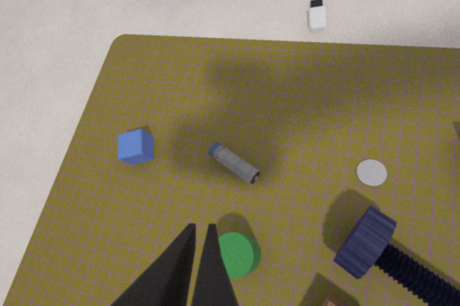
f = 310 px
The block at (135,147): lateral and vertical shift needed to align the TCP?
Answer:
0.074 m left, then 0.032 m up.
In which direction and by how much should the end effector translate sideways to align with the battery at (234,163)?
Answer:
0.020 m right.
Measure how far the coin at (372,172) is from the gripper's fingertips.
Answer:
0.165 m.
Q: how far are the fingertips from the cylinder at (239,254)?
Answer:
0.087 m.
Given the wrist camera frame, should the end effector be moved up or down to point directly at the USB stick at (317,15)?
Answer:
Up.
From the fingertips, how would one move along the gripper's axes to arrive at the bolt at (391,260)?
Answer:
0.121 m right, then 0.034 m down, then 0.051 m forward.
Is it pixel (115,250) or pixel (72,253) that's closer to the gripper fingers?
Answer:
Pixel (115,250).
